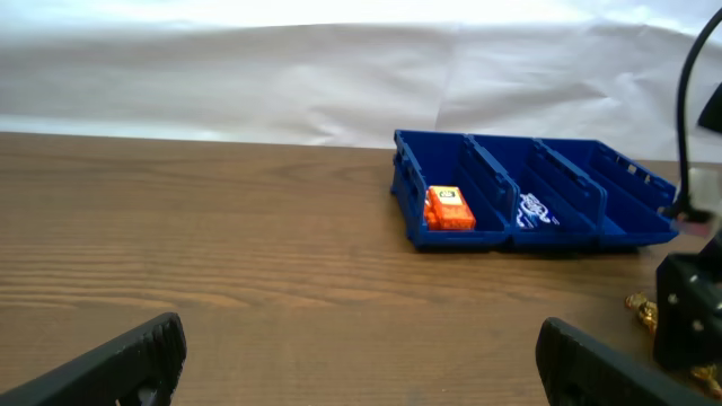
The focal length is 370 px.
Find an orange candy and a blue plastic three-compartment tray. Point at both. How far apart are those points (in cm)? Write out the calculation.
Orange candy: at (449, 208), depth: about 39.1 cm
Blue plastic three-compartment tray: at (605, 196), depth: about 38.4 cm
Gap in the image plane: about 16.4 cm
Depth gap = 39.1 - 38.4 = 0.7 cm
Straight-line distance = sqrt(gap in the image plane^2 + depth gap^2) = sqrt(16.4^2 + 0.7^2) = 16.4 cm
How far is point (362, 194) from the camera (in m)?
0.498
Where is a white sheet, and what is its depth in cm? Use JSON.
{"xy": [324, 72], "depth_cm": 55.6}
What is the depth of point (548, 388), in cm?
8.5
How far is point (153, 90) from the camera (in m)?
0.557
